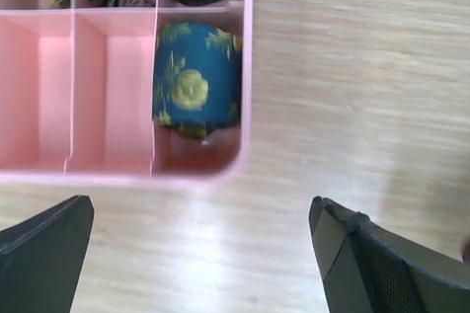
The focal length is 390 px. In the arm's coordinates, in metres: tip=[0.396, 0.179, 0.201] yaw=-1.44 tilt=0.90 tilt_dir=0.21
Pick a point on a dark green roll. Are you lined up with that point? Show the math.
Dark green roll: pixel (198, 56)
Where the gripper would land if lowered straight down: (225, 185)
Error right in the image ≈ -0.012 m
Error up in the image ≈ 0.086 m
Image right, in the arm's axes = (cos(yaw), sin(yaw)) = (cos(-1.44), sin(-1.44)) = (0.130, -0.991)
Image up, in the arm's axes = (-sin(yaw), cos(yaw)) = (0.991, 0.130)
Move = error right * image right + error up * image up = -0.012 * (0.130, -0.991) + 0.086 * (0.991, 0.130) = (0.084, 0.023) m
Target = tip + move = (0.396, 0.179) + (0.084, 0.023) = (0.480, 0.202) m
Distance to move = sqrt(0.084^2 + 0.023^2) = 0.087 m
Lined up (within 0.02 m)? 0.087 >= 0.02, so no
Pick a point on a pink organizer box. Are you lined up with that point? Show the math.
Pink organizer box: pixel (14, 91)
Where the gripper would land if lowered straight down: (225, 185)
Error right in the image ≈ -0.173 m
Error up in the image ≈ 0.078 m
Image right, in the arm's axes = (cos(yaw), sin(yaw)) = (cos(-1.44), sin(-1.44)) = (0.130, -0.991)
Image up, in the arm's axes = (-sin(yaw), cos(yaw)) = (0.991, 0.130)
Move = error right * image right + error up * image up = -0.173 * (0.130, -0.991) + 0.078 * (0.991, 0.130) = (0.055, 0.182) m
Target = tip + move = (0.396, 0.179) + (0.055, 0.182) = (0.451, 0.361) m
Distance to move = sqrt(0.055^2 + 0.182^2) = 0.190 m
Lined up (within 0.02 m)? 0.190 >= 0.02, so no
